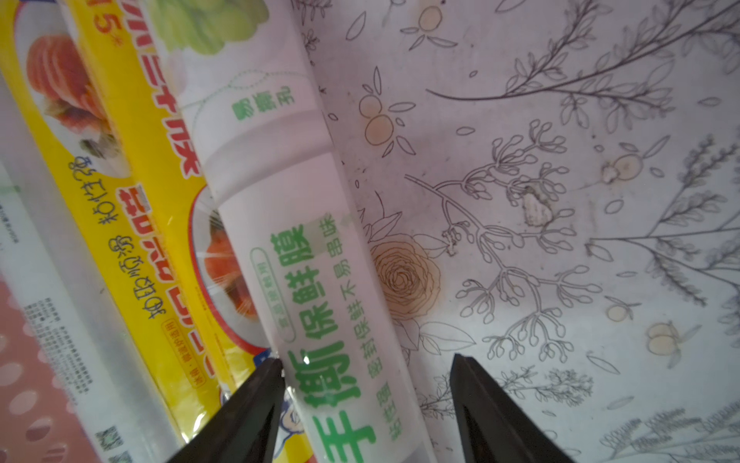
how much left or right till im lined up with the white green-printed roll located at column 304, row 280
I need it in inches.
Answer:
That's 0.8 inches left.
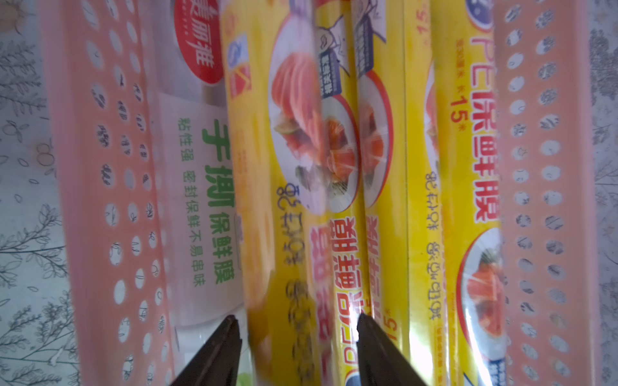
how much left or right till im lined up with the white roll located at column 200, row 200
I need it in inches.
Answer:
That's 2.0 inches left.
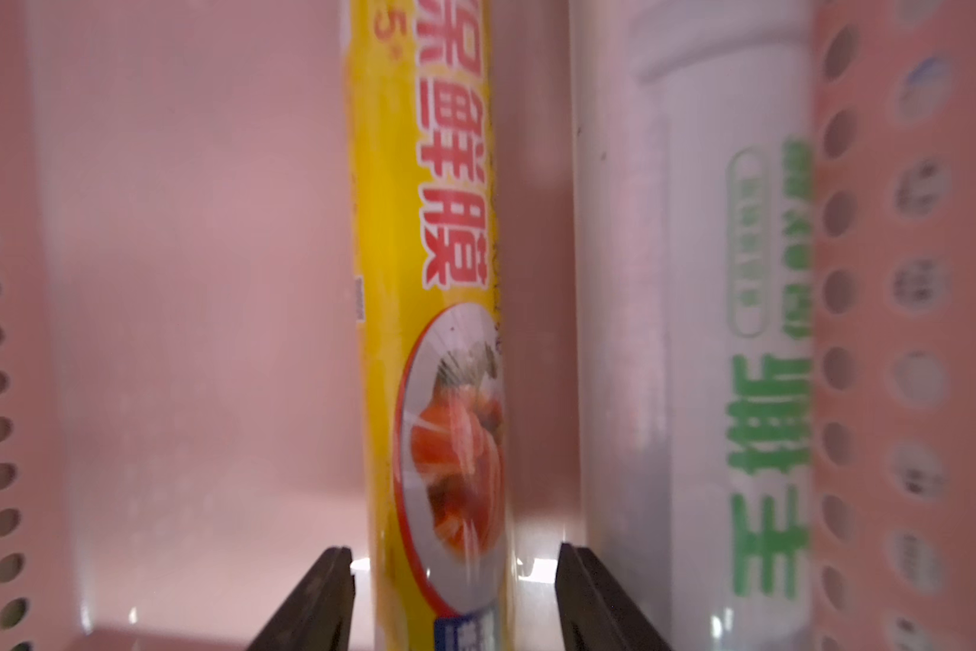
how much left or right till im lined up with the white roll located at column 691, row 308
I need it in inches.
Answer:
That's 1.8 inches right.
